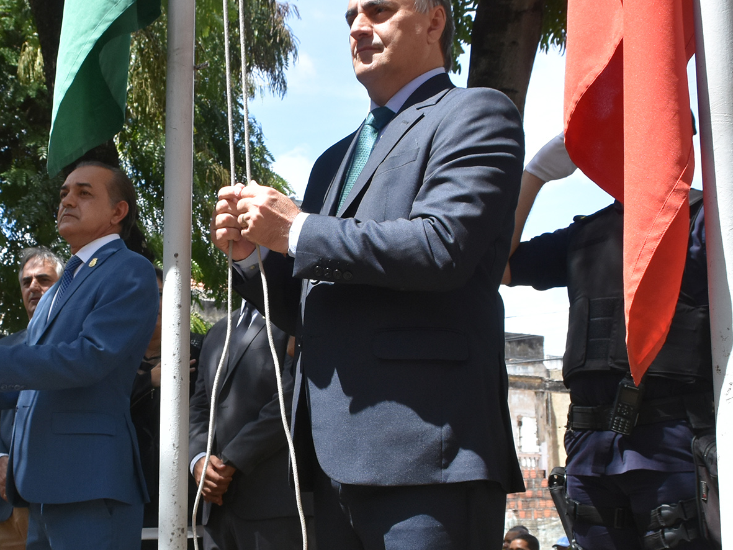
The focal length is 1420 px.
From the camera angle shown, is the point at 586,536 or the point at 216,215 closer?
the point at 216,215

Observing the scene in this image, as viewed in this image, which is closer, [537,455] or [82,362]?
[82,362]

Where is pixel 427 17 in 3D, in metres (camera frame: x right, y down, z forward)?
(0.14, -0.60, 3.36)

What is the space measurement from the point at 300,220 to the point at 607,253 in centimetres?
156

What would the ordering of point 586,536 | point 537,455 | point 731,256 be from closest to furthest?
point 731,256
point 586,536
point 537,455

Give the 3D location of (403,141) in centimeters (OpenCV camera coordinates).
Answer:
(8, -29, 318)

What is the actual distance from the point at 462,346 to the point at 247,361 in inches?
99.0

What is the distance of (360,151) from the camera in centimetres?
340

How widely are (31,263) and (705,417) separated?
3.09 m

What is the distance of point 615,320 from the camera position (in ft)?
13.4

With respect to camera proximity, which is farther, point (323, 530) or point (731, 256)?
point (323, 530)

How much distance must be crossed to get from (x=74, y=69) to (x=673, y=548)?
6.58 feet

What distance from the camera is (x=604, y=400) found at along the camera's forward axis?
4047 mm

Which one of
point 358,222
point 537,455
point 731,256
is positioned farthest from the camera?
point 537,455

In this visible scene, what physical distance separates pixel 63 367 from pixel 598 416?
1571mm

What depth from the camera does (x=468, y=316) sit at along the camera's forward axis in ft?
9.99

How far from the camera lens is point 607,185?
2492 millimetres

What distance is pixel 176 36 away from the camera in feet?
10.2

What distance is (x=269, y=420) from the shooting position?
5.10 meters

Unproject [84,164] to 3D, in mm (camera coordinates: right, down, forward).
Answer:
(-962, -378, 4798)

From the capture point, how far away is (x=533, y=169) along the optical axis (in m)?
3.96

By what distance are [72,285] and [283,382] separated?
3.07 feet

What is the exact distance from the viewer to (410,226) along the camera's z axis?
113 inches
